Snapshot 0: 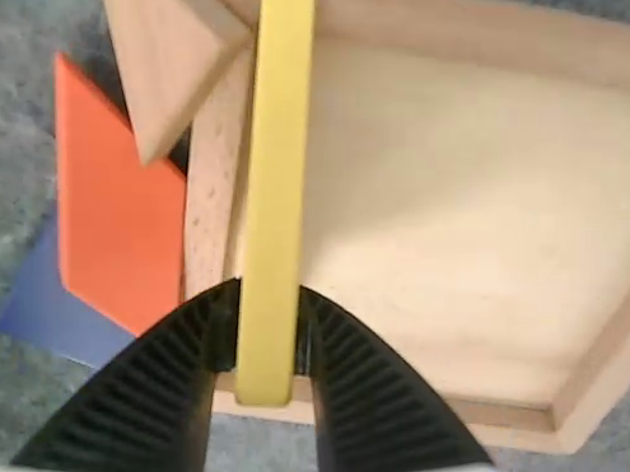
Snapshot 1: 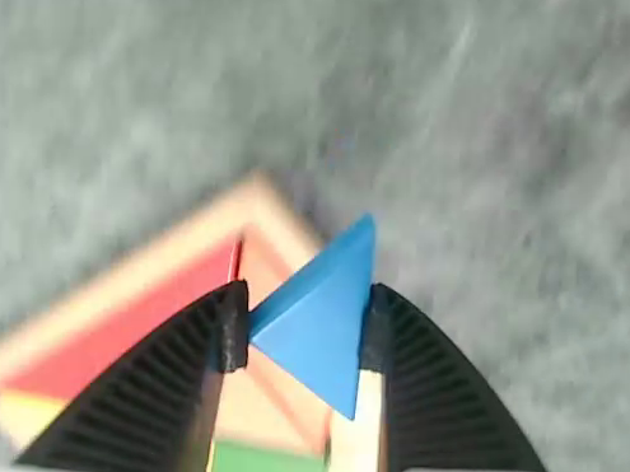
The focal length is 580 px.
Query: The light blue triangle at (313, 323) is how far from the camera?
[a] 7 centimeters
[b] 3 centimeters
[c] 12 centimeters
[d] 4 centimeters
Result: [c] 12 centimeters
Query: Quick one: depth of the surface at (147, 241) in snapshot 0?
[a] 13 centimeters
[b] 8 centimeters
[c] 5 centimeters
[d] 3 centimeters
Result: [a] 13 centimeters
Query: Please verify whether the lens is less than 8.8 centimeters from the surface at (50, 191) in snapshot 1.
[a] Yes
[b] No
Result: [b] No
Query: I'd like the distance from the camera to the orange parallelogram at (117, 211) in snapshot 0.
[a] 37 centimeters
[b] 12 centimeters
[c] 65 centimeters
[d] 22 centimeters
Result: [b] 12 centimeters
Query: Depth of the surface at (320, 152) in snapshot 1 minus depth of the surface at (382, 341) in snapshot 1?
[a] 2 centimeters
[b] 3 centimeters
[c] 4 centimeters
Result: [c] 4 centimeters
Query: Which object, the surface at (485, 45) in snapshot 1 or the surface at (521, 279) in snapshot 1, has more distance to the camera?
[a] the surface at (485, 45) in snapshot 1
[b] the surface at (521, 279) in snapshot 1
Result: [b] the surface at (521, 279) in snapshot 1
